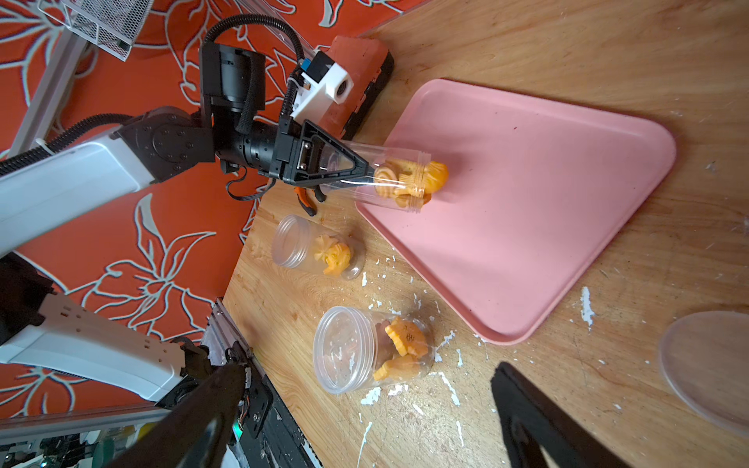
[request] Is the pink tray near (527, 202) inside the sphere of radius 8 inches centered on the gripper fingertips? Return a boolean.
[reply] false
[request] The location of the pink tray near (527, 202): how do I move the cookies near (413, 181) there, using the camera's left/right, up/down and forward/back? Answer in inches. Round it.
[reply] right 4, then down 1, then back 1
